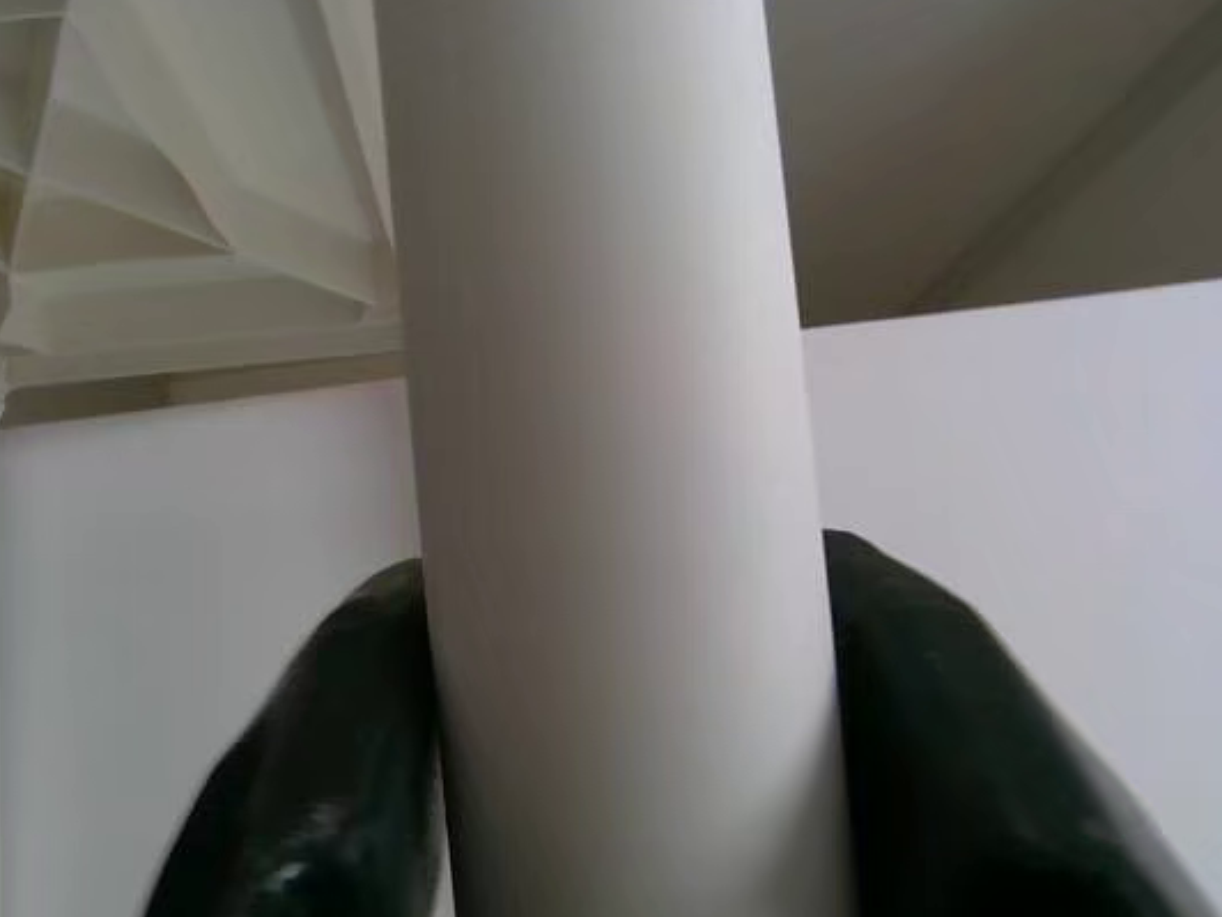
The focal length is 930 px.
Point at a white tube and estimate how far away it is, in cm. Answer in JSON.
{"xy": [612, 410], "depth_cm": 6.6}
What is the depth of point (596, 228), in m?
0.067
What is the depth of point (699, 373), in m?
0.068
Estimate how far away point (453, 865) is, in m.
0.075
